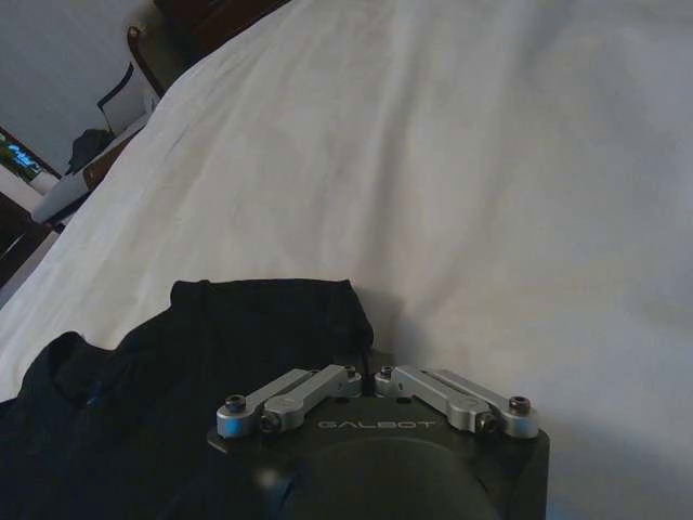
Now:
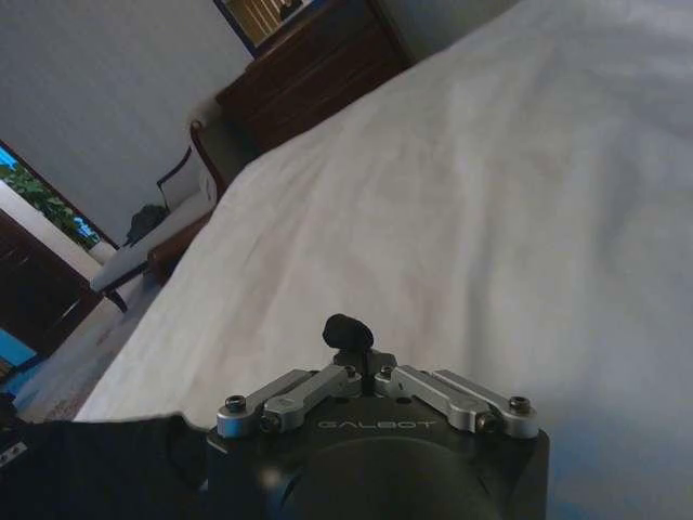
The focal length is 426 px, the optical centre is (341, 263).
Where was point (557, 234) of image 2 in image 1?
[484, 61]
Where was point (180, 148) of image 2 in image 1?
[121, 65]
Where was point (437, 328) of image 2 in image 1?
[352, 175]
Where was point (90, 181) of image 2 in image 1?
[19, 101]
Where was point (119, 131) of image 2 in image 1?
[47, 41]
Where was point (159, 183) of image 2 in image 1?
[100, 105]
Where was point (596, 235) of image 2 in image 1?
[524, 54]
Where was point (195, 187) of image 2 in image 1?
[141, 109]
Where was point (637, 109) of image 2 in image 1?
out of view
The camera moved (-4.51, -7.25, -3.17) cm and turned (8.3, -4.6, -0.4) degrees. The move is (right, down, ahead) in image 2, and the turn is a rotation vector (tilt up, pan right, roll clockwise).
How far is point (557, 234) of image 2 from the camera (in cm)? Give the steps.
Same point in image 1: (484, 61)
Lens distortion: small
Corrected for the turn = (484, 61) rotated by (-8.3, 4.6, 0.4) degrees = (515, 129)
Disparity in y = 129 - 234 = -105 px
Pixels from centre = 129 - 263 = -134 px
Depth = (focal length × move down - pixels from centre × move ahead) / disparity = (426 × (-7.25) - (-134) × (-3.17)) / (-105) = (-3088.5 - 424.78) / (-105) = -3513.28 / (-105) = 33.5 cm
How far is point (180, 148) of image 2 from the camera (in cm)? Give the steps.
Same point in image 1: (121, 65)
Lens distortion: small
Corrected for the turn = (121, 65) rotated by (-8.3, 4.6, 0.4) degrees = (174, 140)
Disparity in y = 140 - 148 = -8 px, too small to triangulate
Estimated depth ≈ 348.9 cm
